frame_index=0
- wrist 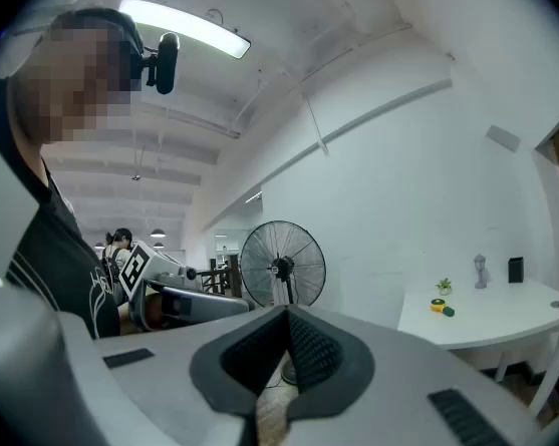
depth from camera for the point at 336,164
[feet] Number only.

4.0

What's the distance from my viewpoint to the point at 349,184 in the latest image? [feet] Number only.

3.7

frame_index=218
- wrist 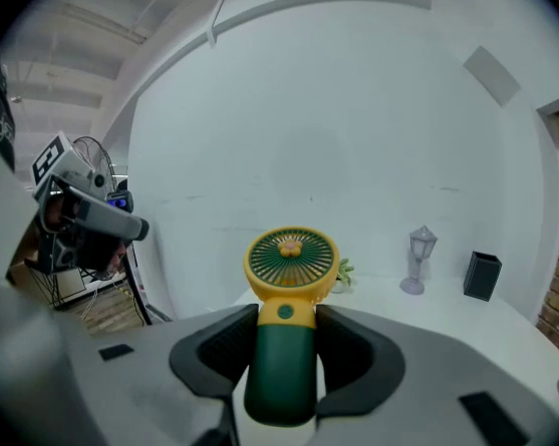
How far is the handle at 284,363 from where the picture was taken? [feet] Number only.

0.2

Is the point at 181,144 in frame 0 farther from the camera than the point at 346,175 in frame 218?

Yes

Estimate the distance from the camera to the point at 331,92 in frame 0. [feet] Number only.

3.9

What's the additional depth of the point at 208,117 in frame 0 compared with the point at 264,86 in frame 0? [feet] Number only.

1.4

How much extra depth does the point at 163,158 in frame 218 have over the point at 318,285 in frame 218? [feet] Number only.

2.1

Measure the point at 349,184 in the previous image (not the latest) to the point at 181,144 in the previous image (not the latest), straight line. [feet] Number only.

11.2

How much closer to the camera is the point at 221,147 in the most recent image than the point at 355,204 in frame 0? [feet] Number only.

1.6

